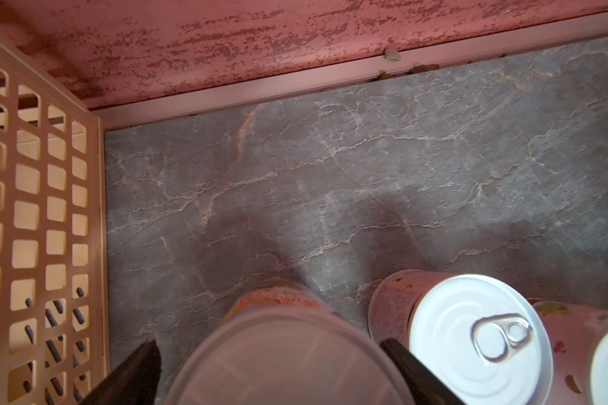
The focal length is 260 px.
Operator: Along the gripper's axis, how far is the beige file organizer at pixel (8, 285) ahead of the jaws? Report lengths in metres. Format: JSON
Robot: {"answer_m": 0.039}
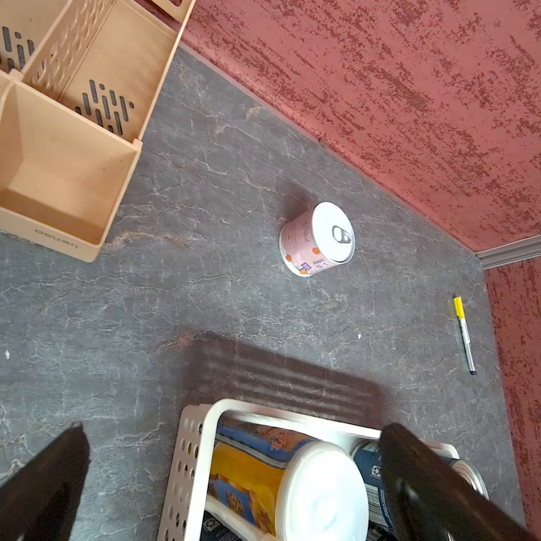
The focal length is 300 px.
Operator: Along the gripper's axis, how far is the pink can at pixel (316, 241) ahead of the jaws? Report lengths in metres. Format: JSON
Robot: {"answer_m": 0.269}
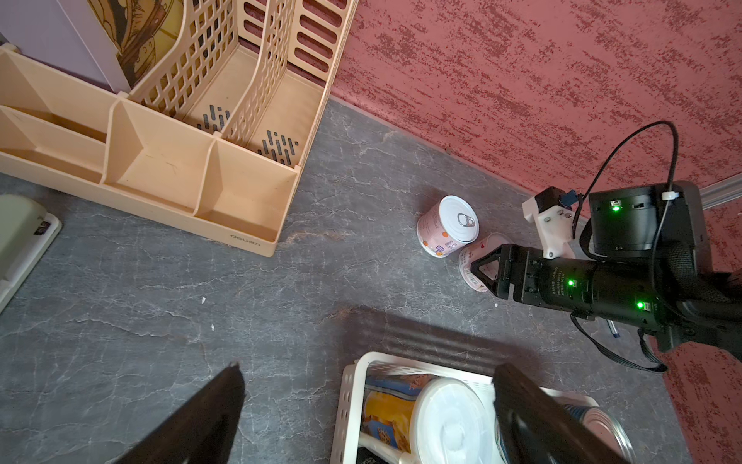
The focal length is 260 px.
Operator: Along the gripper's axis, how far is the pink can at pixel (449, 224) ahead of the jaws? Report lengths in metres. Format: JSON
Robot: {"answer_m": 0.286}
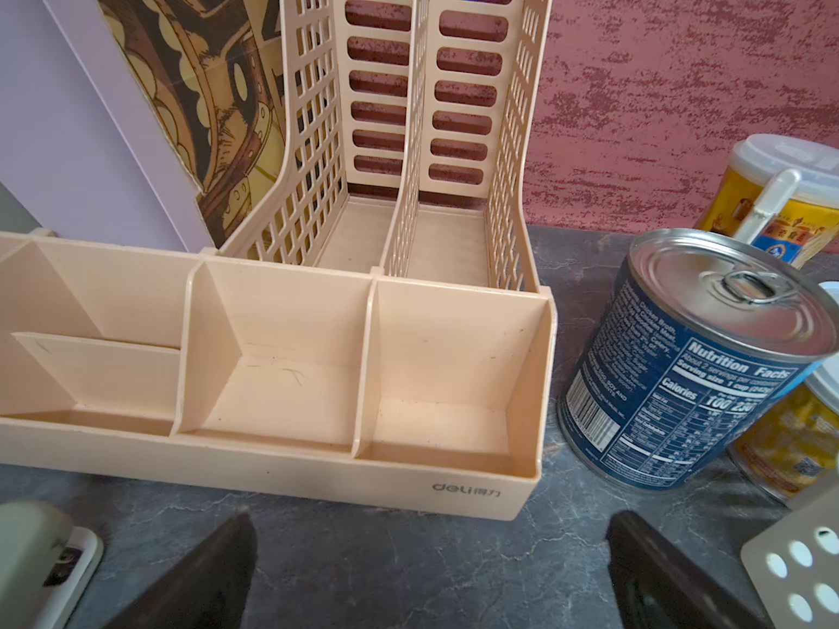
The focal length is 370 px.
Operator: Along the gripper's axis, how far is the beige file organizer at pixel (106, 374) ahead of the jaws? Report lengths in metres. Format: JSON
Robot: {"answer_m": 0.087}
